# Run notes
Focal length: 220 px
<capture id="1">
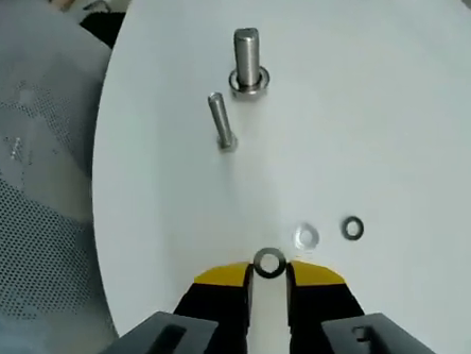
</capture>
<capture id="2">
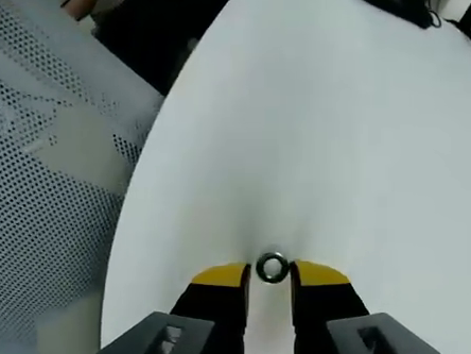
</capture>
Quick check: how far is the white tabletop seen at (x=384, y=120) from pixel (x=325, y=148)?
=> 2.2 inches.
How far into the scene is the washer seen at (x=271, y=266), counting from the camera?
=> 4.8 inches.
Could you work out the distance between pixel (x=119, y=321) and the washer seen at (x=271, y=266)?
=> 4.8 inches.
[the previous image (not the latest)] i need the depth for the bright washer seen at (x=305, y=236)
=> 6.2 inches.
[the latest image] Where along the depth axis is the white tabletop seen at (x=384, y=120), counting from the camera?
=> 5.4 inches.
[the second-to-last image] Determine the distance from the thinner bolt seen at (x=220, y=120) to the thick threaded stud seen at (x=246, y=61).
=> 2.1 inches.
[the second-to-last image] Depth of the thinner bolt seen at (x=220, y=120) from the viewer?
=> 6.0 inches.
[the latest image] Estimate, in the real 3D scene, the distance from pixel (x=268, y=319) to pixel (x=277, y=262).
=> 1.5 inches.
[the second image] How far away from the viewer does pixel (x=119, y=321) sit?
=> 4.9 inches.
